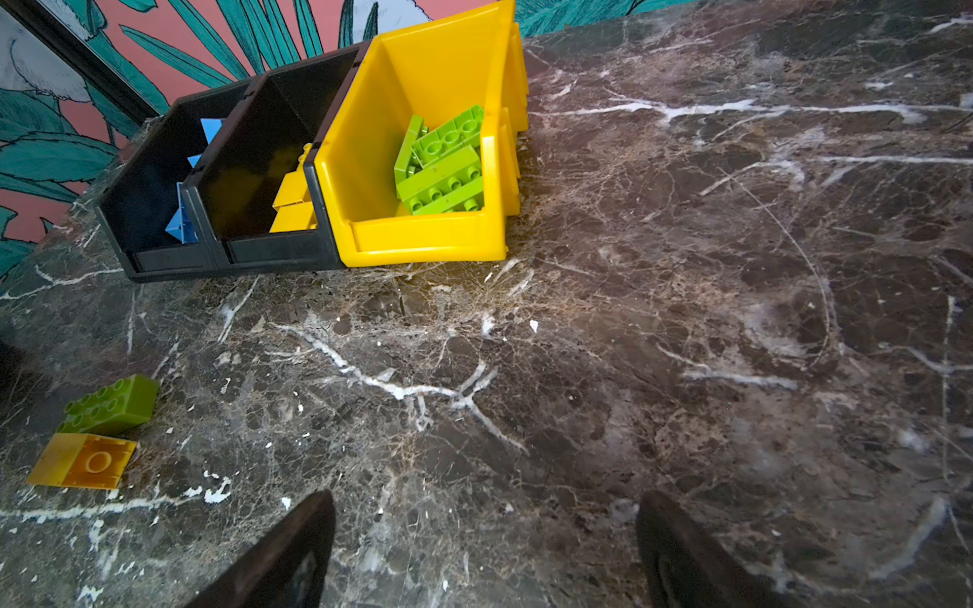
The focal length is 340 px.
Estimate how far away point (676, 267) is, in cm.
20.5
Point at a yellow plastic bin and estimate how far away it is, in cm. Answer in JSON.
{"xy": [444, 66], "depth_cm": 28.4}
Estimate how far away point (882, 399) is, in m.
0.150
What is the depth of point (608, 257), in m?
0.221
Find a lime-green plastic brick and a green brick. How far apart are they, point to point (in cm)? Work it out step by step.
Lime-green plastic brick: pixel (109, 410), depth ≈ 25.8 cm
Green brick: pixel (407, 159), depth ≈ 26.7 cm
Gap in the image plane ≈ 28.9 cm
Depth gap = 26.7 − 25.8 = 0.9 cm
Total distance = √(gap in the image plane² + depth gap²) = √(28.9² + 0.9²) = 28.9 cm
